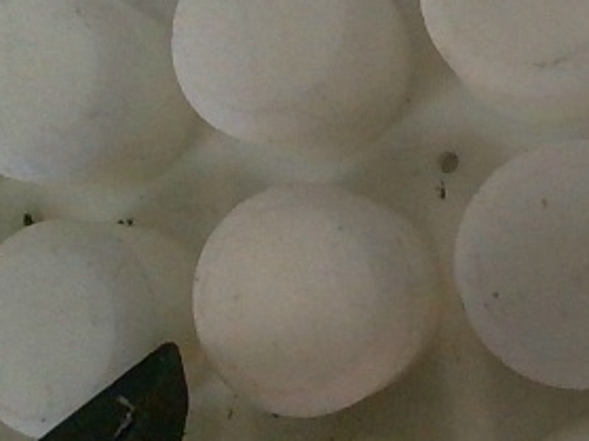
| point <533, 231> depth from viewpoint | 8.8 centimetres |
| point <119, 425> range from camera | 9.0 centimetres |
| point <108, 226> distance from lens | 11.3 centimetres |
